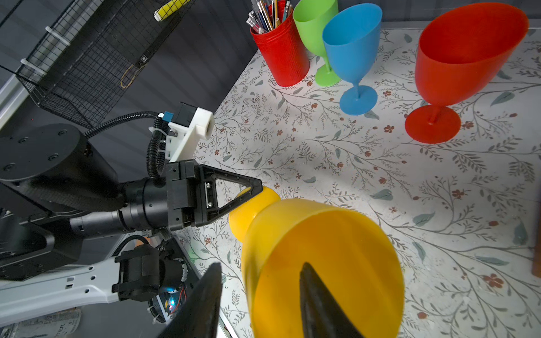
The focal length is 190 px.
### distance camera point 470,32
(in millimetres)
230

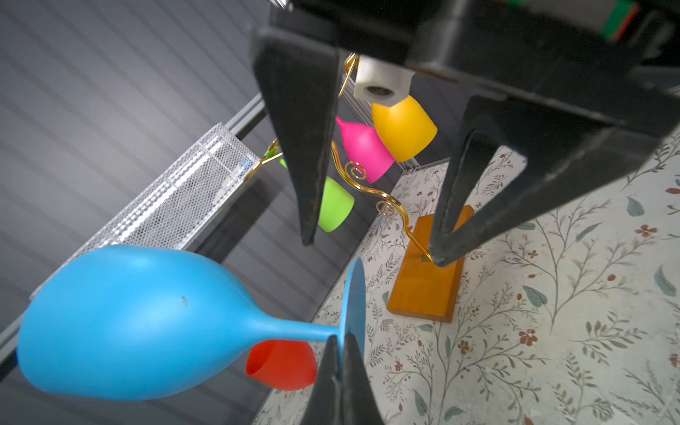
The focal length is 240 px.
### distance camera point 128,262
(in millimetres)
134

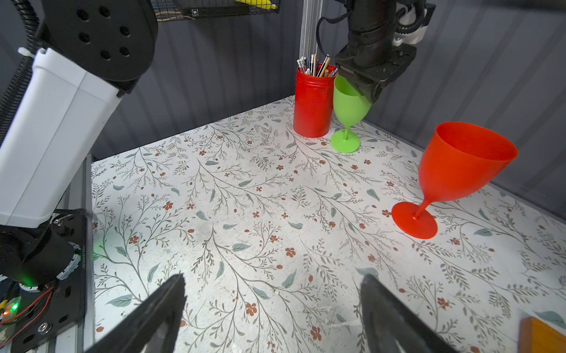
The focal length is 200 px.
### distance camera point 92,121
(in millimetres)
188

